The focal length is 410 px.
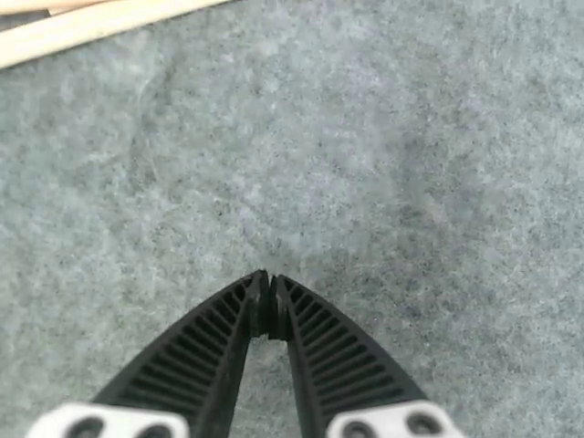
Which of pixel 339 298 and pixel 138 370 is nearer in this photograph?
pixel 138 370

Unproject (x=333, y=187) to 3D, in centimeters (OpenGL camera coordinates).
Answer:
(1.8, 1.2, -15.9)

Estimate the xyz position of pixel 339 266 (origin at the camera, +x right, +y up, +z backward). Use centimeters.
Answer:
(2.0, -1.8, -15.5)

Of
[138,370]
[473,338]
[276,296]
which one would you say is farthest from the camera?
[473,338]

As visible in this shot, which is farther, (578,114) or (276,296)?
(578,114)

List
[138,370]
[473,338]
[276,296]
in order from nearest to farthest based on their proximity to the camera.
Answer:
[138,370], [276,296], [473,338]

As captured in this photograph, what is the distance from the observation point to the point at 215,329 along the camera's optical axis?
0.103 m

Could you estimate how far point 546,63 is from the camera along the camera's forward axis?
184 millimetres

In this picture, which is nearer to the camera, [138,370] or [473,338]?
[138,370]

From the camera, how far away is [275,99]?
160 millimetres

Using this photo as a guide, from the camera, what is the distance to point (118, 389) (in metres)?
0.082

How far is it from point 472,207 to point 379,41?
0.078 metres

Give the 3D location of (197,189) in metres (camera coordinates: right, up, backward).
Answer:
(-0.033, 0.011, -0.150)

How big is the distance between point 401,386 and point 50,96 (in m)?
0.146

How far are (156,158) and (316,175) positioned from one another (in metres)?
0.059

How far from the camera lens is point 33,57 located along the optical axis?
0.482 feet

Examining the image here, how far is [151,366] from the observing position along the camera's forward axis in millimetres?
88

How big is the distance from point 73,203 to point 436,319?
0.455 feet

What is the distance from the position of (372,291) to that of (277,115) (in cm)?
7.6

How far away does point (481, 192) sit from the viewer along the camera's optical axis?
169mm

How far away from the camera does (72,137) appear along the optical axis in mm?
146

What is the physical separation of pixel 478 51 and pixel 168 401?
0.179 m

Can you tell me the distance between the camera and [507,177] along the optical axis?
172 mm
